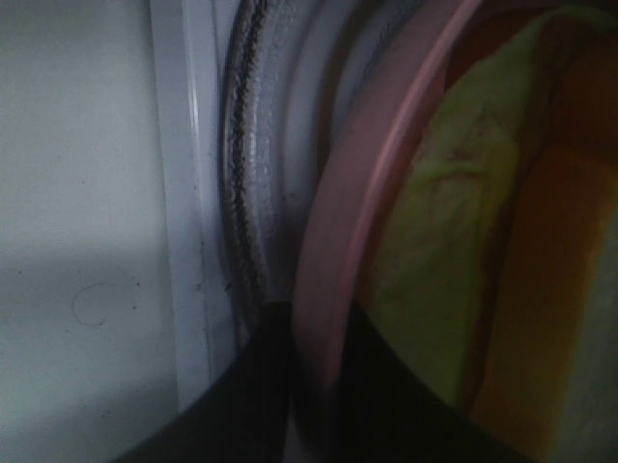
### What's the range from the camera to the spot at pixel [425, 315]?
roughly 12.2 cm

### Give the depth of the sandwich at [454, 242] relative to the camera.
roughly 12.3 cm

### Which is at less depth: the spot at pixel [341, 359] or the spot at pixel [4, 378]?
the spot at pixel [341, 359]

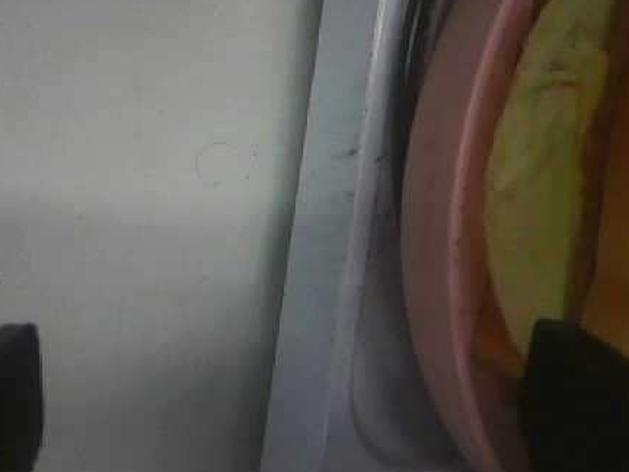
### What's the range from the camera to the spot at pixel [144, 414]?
roughly 23.0 cm

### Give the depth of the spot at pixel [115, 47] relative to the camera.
roughly 20.3 cm

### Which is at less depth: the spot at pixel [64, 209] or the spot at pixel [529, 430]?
the spot at pixel [529, 430]

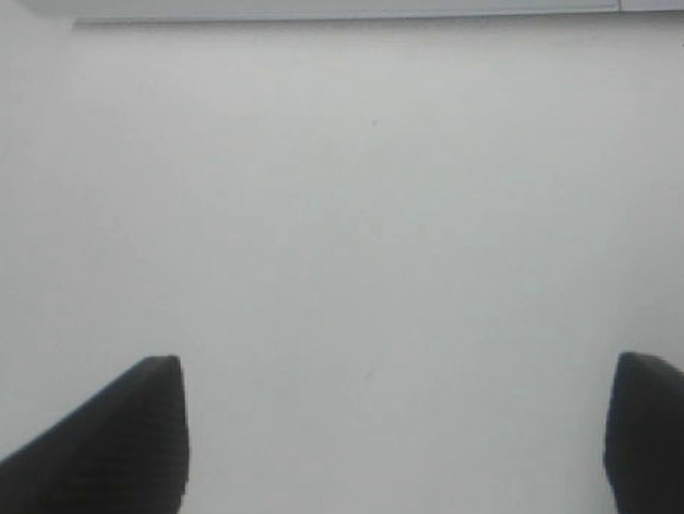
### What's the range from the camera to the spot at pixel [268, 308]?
roughly 33.3 cm

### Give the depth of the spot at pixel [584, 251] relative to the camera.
roughly 28.0 cm

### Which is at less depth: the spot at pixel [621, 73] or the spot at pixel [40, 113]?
the spot at pixel [621, 73]

